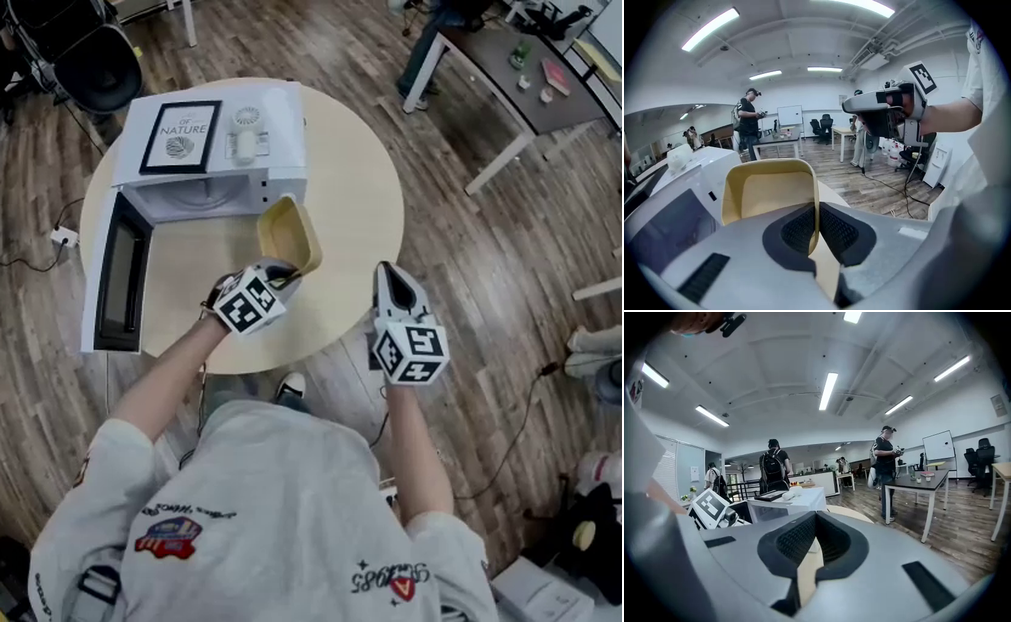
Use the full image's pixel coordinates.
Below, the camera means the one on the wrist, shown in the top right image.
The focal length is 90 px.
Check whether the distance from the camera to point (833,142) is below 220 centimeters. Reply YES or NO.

NO

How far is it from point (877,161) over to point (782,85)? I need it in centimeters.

about 531.6 centimeters

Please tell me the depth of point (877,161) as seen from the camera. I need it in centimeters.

about 219.0 centimeters

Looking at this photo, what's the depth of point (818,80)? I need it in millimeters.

about 3901 millimeters

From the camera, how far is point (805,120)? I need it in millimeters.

about 4713 millimeters

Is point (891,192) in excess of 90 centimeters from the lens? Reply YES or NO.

YES

